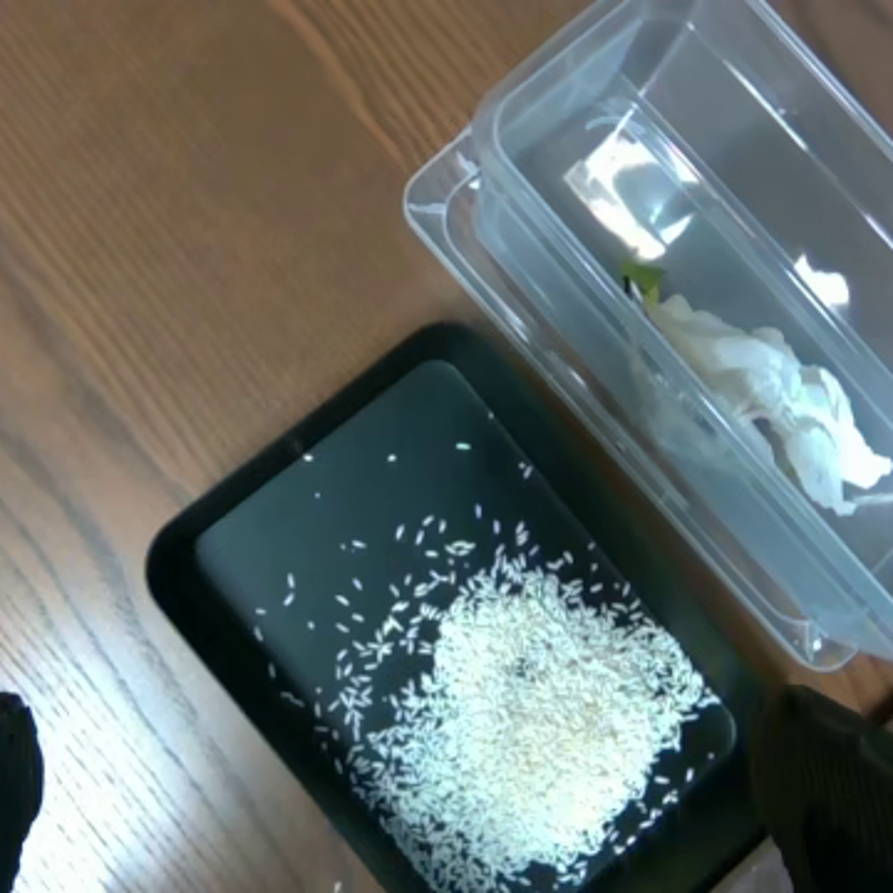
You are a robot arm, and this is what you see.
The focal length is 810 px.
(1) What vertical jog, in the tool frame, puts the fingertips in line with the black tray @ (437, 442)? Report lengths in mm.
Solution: It's 102 mm down.
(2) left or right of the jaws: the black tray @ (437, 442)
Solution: Right, that's it.
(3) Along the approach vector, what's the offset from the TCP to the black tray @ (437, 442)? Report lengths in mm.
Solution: 290 mm more.
